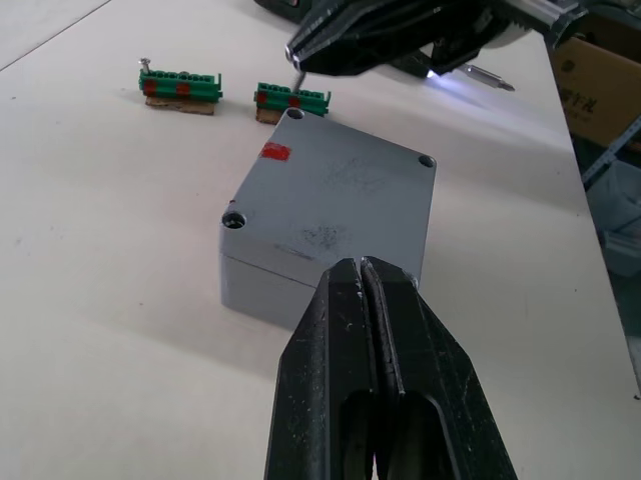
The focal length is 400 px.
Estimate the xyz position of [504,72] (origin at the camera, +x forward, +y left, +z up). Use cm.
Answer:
(38.5, -18.0, 16.4)

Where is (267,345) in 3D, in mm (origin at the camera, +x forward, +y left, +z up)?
(175, 24, -47)

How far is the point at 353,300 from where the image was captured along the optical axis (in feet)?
0.239

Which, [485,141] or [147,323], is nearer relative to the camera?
[147,323]

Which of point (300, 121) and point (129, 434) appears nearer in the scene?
point (129, 434)

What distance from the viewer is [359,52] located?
6.22 inches

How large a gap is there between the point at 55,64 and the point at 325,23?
0.686 ft

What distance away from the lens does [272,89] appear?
262 mm

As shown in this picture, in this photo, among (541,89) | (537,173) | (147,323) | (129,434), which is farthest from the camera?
(541,89)

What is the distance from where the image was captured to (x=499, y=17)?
0.157 meters

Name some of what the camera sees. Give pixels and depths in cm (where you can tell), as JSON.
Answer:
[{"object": "grey lid", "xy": [332, 190], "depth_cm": 15.9}, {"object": "small screw", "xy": [296, 82]}]

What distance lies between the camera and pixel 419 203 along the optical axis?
165mm

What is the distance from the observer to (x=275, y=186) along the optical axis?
15.4 cm

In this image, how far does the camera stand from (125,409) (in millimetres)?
149

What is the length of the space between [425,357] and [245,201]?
0.330 ft

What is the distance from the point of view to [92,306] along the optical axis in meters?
0.169

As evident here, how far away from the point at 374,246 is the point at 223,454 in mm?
96

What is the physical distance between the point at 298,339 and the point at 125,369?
0.120m
